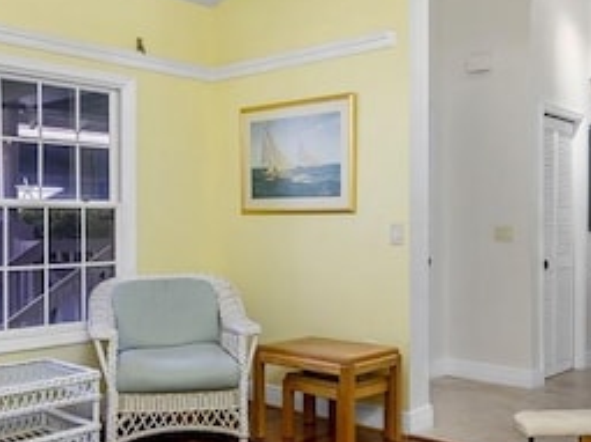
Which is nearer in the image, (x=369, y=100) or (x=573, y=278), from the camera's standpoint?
(x=369, y=100)

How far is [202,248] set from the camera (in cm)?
505

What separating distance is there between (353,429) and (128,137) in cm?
221

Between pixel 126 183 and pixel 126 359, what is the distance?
126 cm

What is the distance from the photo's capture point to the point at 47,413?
12.5 ft

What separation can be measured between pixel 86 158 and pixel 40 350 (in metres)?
1.17

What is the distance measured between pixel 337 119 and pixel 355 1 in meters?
0.68

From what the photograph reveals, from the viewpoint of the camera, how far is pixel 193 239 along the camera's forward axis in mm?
5004

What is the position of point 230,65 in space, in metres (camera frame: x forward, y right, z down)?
(4.96, -0.44, -1.03)

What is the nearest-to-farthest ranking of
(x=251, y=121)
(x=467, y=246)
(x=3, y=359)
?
(x=3, y=359)
(x=251, y=121)
(x=467, y=246)

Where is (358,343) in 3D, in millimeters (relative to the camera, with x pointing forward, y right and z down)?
(4254, 347, 693)

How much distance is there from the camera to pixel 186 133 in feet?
16.2

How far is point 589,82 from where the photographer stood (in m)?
6.33

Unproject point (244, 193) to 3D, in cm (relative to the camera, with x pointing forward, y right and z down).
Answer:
(488, -34, -18)

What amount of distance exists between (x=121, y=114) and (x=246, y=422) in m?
2.02

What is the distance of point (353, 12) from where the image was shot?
4333 millimetres

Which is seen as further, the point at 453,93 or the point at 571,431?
the point at 453,93

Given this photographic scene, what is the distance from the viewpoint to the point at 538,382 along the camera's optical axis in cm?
541

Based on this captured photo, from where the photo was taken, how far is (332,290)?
4471 mm

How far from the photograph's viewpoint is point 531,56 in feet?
17.7

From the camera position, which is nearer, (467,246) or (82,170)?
(82,170)

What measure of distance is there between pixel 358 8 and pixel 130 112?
59.5 inches

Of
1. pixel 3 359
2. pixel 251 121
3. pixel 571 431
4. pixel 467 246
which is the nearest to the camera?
pixel 571 431
